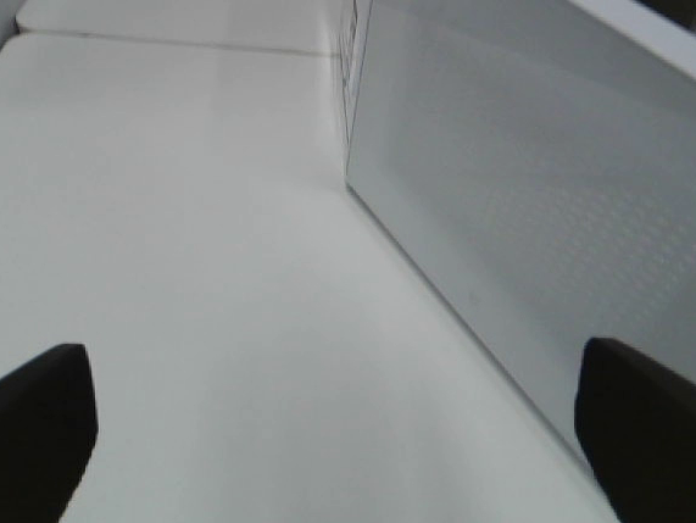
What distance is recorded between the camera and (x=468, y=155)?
1.263 ft

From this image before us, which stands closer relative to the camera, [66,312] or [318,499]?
[318,499]

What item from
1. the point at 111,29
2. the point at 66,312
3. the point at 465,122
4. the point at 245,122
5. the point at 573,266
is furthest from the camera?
the point at 111,29

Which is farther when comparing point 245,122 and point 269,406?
point 245,122

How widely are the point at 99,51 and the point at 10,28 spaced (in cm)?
10.8

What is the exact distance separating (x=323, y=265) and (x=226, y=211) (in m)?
0.100

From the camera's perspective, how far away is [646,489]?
4.05 inches

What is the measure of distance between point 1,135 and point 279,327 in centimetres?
32.6

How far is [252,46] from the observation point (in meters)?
0.688

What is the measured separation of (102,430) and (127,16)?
530 millimetres

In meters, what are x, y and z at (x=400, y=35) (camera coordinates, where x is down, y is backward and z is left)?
(-0.155, -0.407, -0.036)

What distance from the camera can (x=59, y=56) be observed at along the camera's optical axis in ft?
2.079

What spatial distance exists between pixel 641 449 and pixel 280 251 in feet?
1.302

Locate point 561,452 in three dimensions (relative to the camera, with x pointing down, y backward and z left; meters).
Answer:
(0.121, -0.397, -0.136)

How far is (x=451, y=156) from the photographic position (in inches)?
15.76

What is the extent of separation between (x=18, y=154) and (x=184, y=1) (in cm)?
32.9

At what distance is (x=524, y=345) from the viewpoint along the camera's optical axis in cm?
40.2

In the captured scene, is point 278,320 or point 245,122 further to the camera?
point 245,122

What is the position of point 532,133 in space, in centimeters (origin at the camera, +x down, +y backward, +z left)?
(-7.1, -33.2, -10.2)

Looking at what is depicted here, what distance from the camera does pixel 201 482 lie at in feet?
1.169

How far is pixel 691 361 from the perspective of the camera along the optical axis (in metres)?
0.292

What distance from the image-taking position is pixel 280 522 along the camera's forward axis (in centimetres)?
34.6

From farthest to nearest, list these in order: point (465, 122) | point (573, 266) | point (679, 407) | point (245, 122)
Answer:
point (245, 122) → point (465, 122) → point (573, 266) → point (679, 407)
